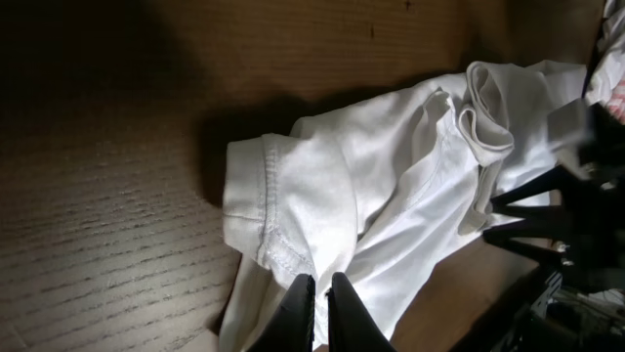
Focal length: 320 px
What's the difference between how far the point at (265, 57) is and how far the point at (61, 122) is from the camera (cm)? Round it.
4 centimetres
What's the difference between how far the point at (515, 283) is and how far the point at (370, 272) is from the camera (cm)? Round it.
28 centimetres
What's the difference between how far the point at (472, 118) is and how far the point at (295, 115) is from the camera (cm)? Round it.
7 centimetres
What's the spatial distance between the point at (370, 272) and the point at (515, 283) (cm)? Round it.
40 centimetres
Let me know whether the point at (334, 258) is farther from the camera than 6.6 centimetres.
yep
